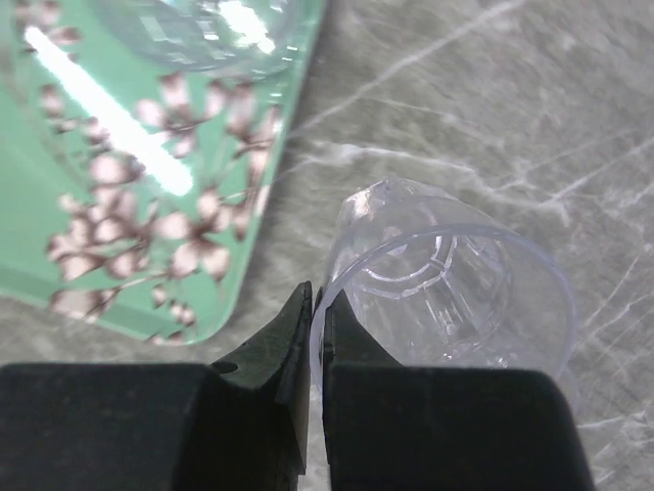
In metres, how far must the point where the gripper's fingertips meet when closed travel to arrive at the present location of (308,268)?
0.12

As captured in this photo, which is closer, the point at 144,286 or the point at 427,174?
the point at 427,174

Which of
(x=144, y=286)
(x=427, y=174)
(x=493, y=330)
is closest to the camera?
(x=493, y=330)

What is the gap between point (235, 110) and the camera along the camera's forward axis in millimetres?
245

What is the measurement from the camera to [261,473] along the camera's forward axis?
57 millimetres

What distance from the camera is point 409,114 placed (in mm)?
246

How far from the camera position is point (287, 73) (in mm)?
238

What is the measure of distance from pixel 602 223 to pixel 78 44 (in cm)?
34.4

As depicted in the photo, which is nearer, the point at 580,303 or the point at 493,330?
the point at 493,330

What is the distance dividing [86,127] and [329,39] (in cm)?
16.1

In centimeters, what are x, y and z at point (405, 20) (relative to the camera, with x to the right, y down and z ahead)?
(4.1, -13.0, 23.4)

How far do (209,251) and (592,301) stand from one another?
0.850 feet

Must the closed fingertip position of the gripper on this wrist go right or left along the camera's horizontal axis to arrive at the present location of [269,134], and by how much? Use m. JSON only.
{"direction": "left", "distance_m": 0.035}

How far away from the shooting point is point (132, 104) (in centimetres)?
24.7

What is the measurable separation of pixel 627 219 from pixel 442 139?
131 millimetres

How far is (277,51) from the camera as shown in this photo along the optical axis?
0.24 m

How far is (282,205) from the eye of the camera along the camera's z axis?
263 millimetres

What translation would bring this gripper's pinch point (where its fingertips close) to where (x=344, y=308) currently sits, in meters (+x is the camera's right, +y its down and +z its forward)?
(0.008, 0.000, -0.036)

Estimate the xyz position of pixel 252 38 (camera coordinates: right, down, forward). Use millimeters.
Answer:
(-48, -120, 235)

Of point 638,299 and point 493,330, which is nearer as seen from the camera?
point 493,330

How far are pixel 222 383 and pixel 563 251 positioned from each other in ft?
0.90

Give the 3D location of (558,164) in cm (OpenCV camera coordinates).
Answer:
(14.0, -4.9, 24.9)

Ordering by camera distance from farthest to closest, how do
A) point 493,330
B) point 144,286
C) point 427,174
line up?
point 144,286 > point 427,174 > point 493,330

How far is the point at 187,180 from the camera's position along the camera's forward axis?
0.26 metres

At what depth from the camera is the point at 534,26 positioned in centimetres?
23.1

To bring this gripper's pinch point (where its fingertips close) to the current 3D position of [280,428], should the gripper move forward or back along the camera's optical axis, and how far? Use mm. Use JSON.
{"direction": "back", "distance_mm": 96}

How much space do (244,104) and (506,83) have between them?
0.16 meters
